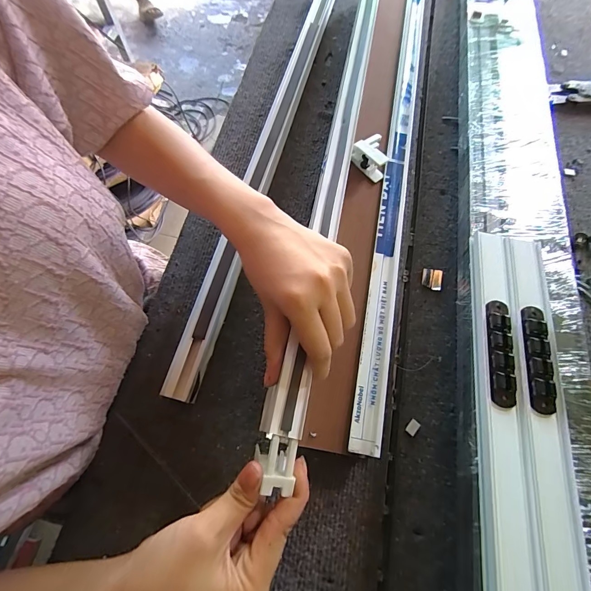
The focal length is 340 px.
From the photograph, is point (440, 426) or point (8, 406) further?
point (440, 426)

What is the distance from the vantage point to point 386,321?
313 millimetres

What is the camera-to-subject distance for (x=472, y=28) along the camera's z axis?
1.510ft

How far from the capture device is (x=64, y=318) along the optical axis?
0.216 metres

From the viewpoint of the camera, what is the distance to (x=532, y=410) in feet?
0.804

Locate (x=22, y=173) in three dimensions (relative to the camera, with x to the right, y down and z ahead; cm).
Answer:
(-14.2, -6.4, 17.3)

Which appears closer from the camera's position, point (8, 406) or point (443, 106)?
point (8, 406)

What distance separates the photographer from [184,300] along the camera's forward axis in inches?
13.82

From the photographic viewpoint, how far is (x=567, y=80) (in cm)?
46.1

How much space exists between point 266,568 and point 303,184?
0.354m

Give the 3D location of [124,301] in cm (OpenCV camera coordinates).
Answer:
(-12.9, 0.4, 25.6)

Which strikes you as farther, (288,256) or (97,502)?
(97,502)

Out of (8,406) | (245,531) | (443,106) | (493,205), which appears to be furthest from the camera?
(443,106)

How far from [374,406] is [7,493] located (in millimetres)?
248

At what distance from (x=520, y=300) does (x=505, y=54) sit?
0.373 m

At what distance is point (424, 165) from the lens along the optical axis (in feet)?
1.351

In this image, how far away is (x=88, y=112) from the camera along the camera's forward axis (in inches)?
11.01

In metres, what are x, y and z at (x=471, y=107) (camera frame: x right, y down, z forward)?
(0.210, -0.225, 0.389)

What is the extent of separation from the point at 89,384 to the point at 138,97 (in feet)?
0.805

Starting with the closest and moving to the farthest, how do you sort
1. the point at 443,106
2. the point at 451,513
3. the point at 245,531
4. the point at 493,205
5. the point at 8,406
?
the point at 8,406
the point at 245,531
the point at 451,513
the point at 493,205
the point at 443,106

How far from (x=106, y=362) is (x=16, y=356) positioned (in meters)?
0.083

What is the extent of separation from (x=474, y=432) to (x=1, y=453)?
0.295 m

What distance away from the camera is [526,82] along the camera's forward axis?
1.341 feet
